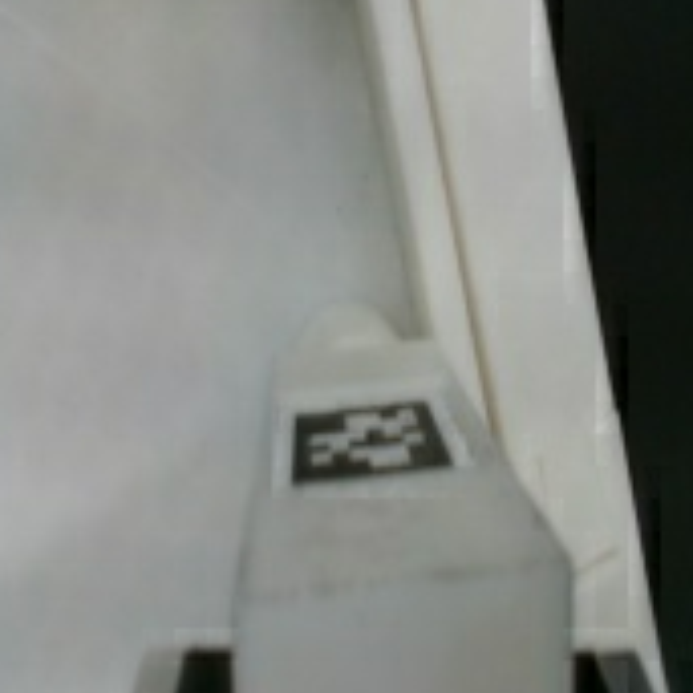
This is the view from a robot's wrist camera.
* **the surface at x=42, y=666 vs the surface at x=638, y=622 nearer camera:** the surface at x=638, y=622
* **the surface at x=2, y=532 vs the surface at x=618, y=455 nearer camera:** the surface at x=618, y=455
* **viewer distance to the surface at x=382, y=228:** 14.2 centimetres
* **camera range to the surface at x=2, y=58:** 13.5 centimetres
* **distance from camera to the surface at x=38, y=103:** 13.6 centimetres
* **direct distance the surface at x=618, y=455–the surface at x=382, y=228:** 5.5 centimetres
